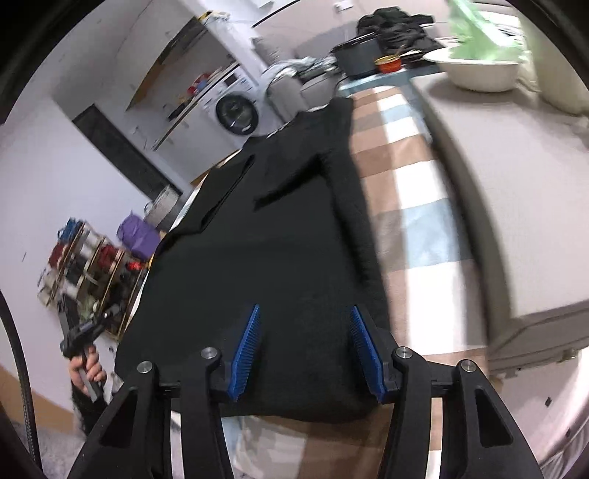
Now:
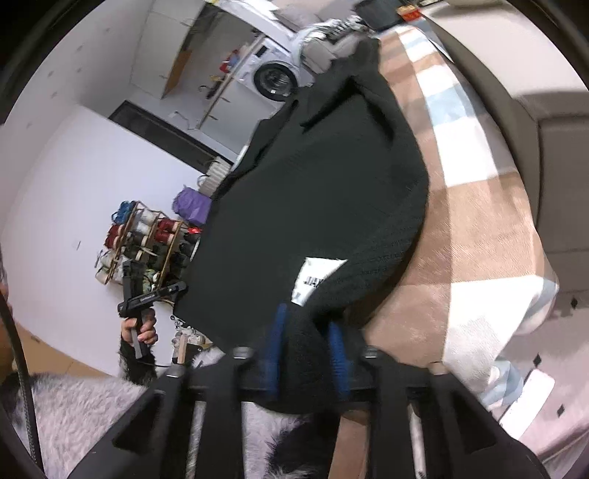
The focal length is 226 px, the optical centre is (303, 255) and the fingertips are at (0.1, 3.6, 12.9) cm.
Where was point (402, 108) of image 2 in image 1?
[372, 222]
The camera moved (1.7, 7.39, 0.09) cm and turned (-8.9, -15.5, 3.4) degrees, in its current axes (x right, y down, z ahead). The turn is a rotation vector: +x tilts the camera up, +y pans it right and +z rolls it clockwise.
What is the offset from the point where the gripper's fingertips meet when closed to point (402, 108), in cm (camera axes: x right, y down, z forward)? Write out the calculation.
Same point in image 1: (372, 222)
Lens distortion: too large to triangulate
Estimated depth ≈ 17.3 cm
Right of the camera ≈ 9.9 cm
Down from the camera ≈ -14.6 cm
From the fingertips = (right, down, depth) - fingertips = (9.9, -14.6, 17.3) - (0.1, 3.6, 12.9) = (9.8, -18.2, 4.4) cm
Between the fingers? no
